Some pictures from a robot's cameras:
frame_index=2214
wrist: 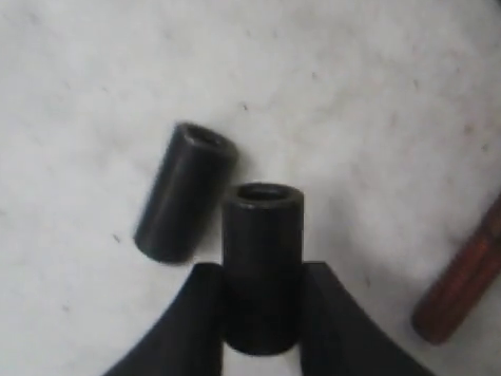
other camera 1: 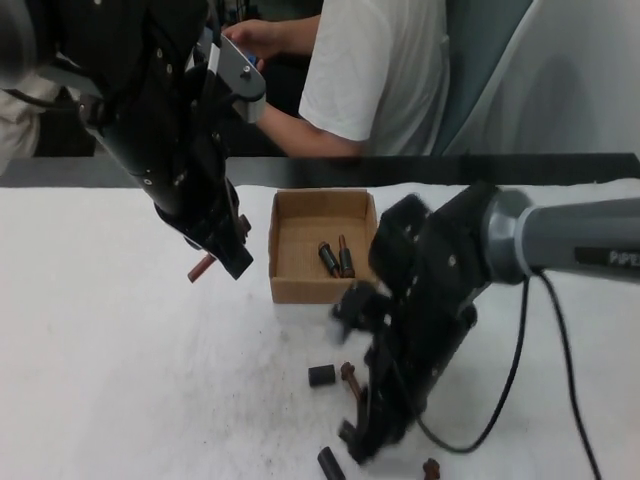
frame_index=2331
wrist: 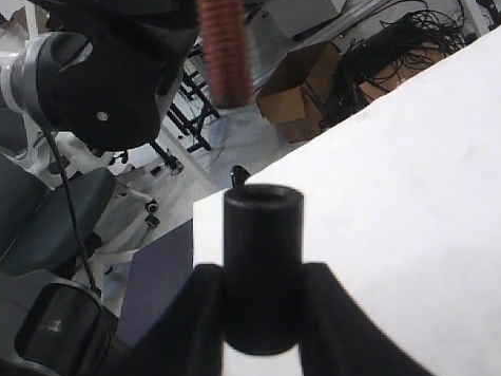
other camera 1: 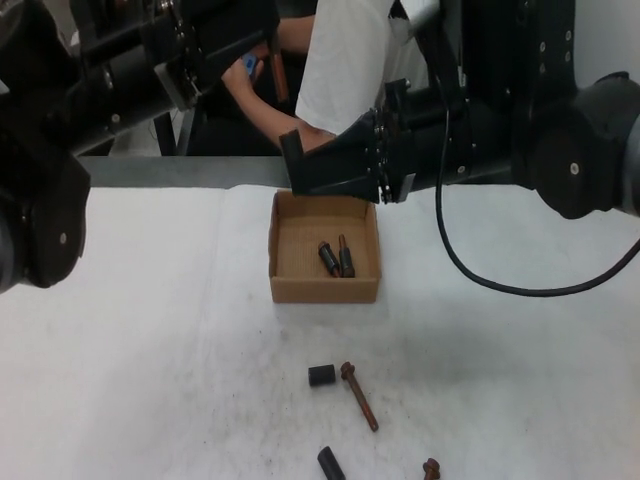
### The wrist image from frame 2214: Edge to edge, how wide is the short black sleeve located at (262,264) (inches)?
0.7 inches

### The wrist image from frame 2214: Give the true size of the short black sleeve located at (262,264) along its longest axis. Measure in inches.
1.5 inches

